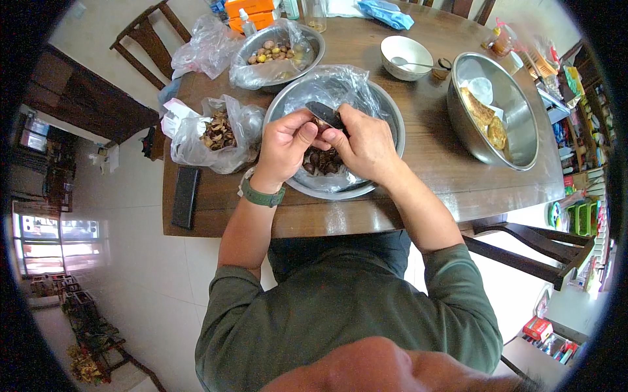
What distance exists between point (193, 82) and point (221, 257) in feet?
1.892

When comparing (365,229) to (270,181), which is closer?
(270,181)

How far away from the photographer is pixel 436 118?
40.6 cm

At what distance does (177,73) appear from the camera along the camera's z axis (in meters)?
0.492

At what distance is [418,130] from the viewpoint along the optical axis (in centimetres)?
41.3

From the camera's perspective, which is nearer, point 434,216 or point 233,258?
point 434,216

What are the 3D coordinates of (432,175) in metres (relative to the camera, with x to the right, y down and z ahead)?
(0.266, -0.041, 0.403)

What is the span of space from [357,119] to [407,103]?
0.272m

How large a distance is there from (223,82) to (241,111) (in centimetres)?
26.1

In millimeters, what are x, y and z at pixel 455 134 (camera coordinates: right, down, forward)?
(347, -147, 397)

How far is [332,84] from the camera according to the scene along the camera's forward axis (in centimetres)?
38.1

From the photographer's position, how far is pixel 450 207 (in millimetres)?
390

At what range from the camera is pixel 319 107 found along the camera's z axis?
0.228 m

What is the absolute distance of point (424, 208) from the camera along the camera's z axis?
29.5cm

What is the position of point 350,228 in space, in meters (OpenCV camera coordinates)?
(0.073, 0.072, 0.411)

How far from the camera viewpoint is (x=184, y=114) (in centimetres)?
40.7

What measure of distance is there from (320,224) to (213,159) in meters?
0.250

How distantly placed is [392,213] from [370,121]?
0.772 feet

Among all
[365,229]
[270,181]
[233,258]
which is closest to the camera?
[270,181]

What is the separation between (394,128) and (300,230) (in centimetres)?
28.1

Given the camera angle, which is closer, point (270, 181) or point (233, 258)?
point (270, 181)

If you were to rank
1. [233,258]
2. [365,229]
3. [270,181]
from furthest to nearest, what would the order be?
1. [365,229]
2. [233,258]
3. [270,181]

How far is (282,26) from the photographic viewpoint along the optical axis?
388mm
